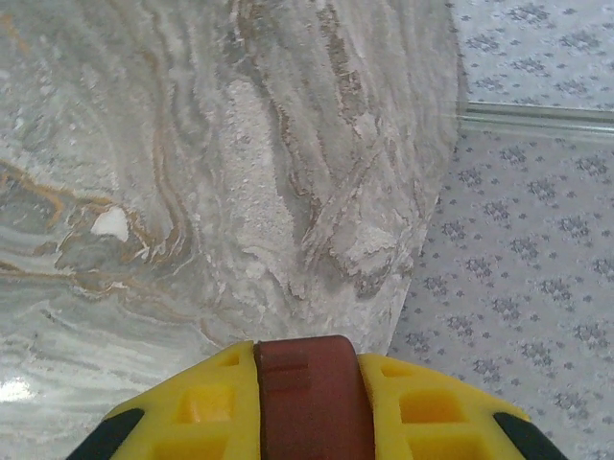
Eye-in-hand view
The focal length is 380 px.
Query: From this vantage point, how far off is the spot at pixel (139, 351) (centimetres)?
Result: 24.1 cm
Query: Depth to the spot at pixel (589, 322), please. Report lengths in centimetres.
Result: 61.6 cm
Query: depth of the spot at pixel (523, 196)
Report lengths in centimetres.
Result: 70.7 cm
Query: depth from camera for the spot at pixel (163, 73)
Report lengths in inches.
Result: 8.2 in
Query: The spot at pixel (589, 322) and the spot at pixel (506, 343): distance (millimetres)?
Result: 133 mm
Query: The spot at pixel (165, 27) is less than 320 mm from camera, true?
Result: yes
